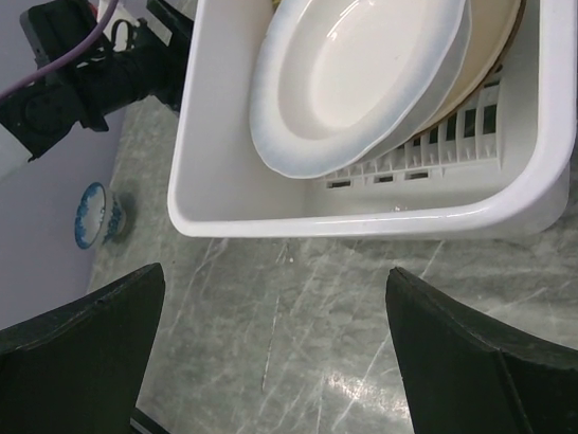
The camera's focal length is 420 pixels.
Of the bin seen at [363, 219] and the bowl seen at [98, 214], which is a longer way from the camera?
the bowl
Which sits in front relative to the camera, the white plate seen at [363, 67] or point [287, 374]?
the white plate seen at [363, 67]
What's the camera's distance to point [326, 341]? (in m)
~0.411 meters
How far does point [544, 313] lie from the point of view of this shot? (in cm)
~29.3 centimeters
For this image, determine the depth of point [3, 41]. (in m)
~0.720 meters
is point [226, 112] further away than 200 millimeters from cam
yes
